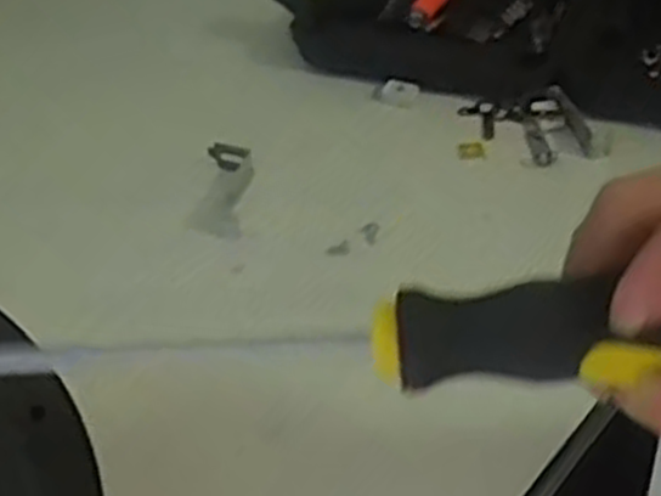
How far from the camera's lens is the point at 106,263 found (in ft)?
1.703

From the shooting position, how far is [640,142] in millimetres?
516

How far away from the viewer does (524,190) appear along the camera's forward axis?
0.512 meters

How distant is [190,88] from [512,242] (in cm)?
23.3

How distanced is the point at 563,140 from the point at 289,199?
155mm

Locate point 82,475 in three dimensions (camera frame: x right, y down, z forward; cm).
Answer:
(-6.9, 6.5, 29.2)

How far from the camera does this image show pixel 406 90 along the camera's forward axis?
1.902 feet

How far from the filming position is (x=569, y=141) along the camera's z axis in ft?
1.730

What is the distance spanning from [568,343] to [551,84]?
37.5cm

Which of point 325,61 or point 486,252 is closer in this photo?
point 486,252

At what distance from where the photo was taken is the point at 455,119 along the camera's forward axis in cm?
56.4

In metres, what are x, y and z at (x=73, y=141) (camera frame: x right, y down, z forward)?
(-0.143, -0.061, 0.591)

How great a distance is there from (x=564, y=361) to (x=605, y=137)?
342 millimetres

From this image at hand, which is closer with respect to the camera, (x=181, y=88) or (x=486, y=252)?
(x=486, y=252)

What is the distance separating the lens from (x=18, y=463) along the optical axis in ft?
0.931

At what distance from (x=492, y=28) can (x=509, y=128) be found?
0.095 meters

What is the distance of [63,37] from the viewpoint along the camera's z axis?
0.662m

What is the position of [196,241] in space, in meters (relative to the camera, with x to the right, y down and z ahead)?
(-0.065, -0.004, 0.513)

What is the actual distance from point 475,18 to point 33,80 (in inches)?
10.85

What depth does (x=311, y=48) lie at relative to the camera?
61.3 cm
